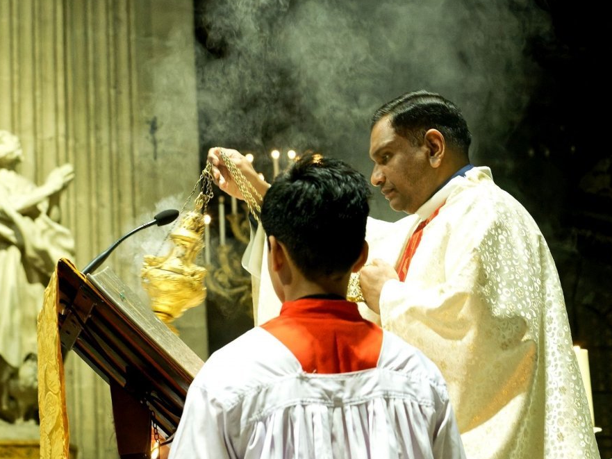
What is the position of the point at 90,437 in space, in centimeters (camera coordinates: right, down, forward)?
(-121, 117, 639)

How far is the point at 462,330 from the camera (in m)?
2.66

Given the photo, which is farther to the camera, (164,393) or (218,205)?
(218,205)

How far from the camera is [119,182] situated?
6.89 metres

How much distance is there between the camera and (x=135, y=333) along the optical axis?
232 centimetres

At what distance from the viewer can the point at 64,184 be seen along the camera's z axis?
21.4ft

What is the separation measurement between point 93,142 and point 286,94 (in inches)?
66.8

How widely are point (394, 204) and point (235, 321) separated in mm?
4975

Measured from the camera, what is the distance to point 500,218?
2832 millimetres

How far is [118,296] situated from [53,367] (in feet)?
1.01

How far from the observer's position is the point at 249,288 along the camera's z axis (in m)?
7.81

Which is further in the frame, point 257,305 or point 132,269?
point 132,269

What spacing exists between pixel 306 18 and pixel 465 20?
127cm

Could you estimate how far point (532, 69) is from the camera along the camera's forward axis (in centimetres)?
935

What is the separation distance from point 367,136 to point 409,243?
197 inches

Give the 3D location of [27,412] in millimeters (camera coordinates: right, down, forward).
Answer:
(-1495, 980, 6109)

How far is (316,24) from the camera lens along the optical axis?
8058 millimetres

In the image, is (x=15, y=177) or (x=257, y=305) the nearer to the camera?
(x=257, y=305)

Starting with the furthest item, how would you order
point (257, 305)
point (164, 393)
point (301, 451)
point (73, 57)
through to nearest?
point (73, 57)
point (257, 305)
point (164, 393)
point (301, 451)

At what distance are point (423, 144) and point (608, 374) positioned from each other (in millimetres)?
7401

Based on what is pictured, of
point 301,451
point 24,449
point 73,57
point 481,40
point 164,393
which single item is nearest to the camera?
point 301,451

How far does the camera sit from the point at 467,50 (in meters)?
8.49

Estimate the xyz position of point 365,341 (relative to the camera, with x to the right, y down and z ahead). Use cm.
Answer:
(10, 18, 185)
